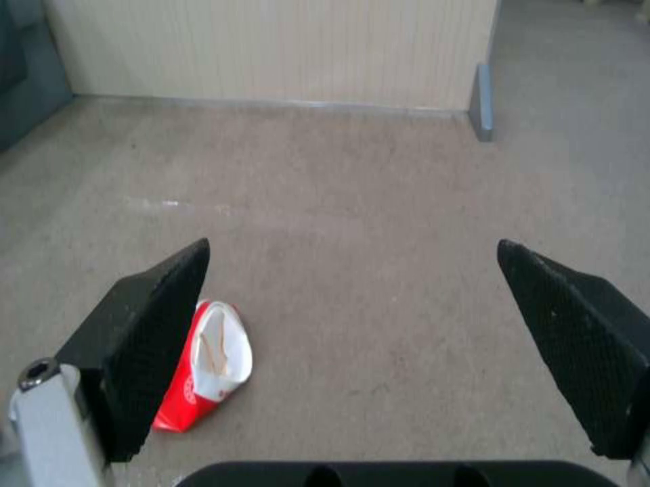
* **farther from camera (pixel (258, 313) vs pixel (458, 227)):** pixel (458, 227)
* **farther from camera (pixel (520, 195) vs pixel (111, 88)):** pixel (111, 88)
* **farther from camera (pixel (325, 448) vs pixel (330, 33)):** pixel (330, 33)
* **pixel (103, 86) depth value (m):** 1.064
